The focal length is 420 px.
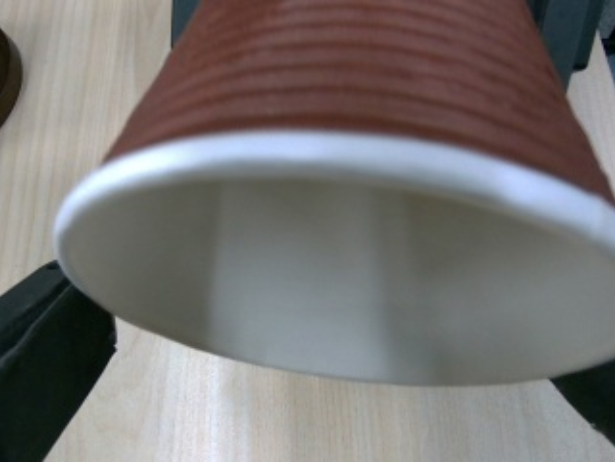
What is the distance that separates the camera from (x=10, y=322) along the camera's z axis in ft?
0.199

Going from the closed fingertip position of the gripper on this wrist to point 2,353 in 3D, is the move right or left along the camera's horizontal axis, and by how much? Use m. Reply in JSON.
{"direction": "left", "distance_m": 0.047}

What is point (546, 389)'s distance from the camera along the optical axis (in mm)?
180

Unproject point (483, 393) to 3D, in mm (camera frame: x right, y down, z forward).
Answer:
(74, 69, 181)

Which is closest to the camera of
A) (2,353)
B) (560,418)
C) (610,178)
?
(2,353)

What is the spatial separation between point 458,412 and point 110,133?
22.6 cm

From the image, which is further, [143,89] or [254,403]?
[143,89]

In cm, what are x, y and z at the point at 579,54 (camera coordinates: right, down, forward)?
(5.7, -3.7, 9.0)

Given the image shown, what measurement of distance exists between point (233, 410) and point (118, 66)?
20.7 cm

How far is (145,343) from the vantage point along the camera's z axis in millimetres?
194

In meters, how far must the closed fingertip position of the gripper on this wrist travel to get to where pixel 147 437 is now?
0.131

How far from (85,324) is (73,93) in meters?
0.215

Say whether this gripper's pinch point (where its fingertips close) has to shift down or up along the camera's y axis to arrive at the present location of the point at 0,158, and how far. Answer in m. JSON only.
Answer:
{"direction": "up", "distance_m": 0.049}

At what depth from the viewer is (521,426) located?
177mm

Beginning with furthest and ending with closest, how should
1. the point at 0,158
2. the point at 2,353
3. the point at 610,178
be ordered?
the point at 0,158, the point at 610,178, the point at 2,353

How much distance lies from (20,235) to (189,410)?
5.18 inches

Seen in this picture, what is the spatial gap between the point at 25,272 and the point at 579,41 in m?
0.243

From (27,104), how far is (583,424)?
0.327 metres

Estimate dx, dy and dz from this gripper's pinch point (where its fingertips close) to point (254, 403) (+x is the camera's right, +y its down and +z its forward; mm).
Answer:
(-26, 69, 70)

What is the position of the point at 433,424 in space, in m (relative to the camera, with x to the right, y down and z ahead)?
(0.053, 0.082, 0.178)

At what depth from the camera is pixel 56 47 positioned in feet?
0.827

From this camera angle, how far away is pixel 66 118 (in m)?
0.236

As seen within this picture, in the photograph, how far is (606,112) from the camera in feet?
0.715

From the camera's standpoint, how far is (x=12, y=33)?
0.257 meters

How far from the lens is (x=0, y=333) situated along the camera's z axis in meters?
0.058

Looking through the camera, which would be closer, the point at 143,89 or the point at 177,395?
the point at 177,395

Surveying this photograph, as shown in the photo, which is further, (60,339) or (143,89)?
(143,89)
